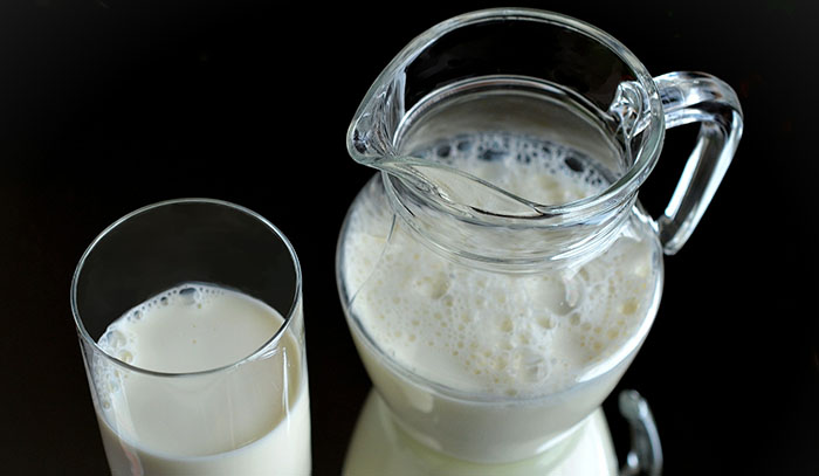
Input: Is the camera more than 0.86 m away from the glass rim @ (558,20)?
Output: no
